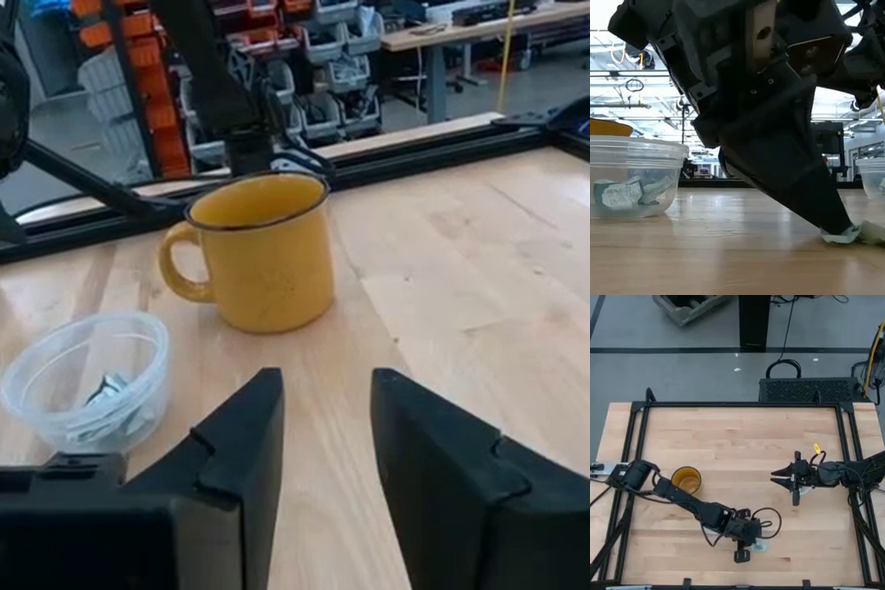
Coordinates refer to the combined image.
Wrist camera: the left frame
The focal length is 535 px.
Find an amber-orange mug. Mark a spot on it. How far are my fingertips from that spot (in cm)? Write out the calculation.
Where the fingertips would meet: at (325, 391), depth ≈ 10.9 cm
Amber-orange mug: at (258, 245), depth ≈ 36.5 cm
Ahead = object depth − fingertip depth = 36.5 − 10.9 = 25.6 cm
Right of the fingertips ≈ -2.1 cm
Down from the fingertips ≈ -5.7 cm
Total distance = √(ahead² + right² + down²) = √(25.6² + (-2.1)² + (-5.7)²) = 26.3 cm
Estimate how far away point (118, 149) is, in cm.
270.7
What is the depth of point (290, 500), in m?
0.280
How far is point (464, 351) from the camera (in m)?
0.355
